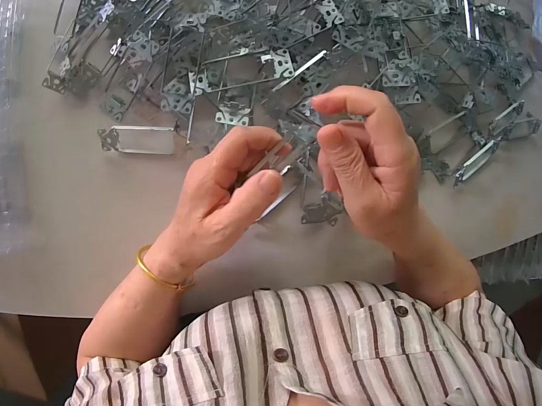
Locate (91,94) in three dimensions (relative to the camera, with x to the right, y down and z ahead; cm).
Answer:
(-20.6, -12.4, 31.7)

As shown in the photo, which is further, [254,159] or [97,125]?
[97,125]

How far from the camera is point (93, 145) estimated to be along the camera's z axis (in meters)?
0.33

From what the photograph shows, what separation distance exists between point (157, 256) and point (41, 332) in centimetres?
67.6

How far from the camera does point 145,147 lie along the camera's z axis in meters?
0.34

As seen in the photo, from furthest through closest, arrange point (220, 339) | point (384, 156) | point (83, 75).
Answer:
point (83, 75)
point (220, 339)
point (384, 156)

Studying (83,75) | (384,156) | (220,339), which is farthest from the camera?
(83,75)

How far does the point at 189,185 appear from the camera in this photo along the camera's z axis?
255 millimetres

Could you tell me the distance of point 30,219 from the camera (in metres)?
0.33

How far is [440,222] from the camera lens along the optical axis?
0.41 meters

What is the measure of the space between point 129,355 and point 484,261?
79.0cm

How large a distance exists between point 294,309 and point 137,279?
6.22 inches

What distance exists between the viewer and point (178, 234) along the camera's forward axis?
26.9 cm

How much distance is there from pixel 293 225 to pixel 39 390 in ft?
3.16

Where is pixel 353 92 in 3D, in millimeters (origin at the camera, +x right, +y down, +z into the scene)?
(58, -75, 209)

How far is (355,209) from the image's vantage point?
23.3 cm

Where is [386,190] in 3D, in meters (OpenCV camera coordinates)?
(0.084, -0.008, 0.227)

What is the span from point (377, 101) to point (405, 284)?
23.8 centimetres

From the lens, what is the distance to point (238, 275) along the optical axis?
0.38m

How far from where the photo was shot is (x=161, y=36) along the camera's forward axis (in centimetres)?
31.3

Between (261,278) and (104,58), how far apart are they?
0.32 m
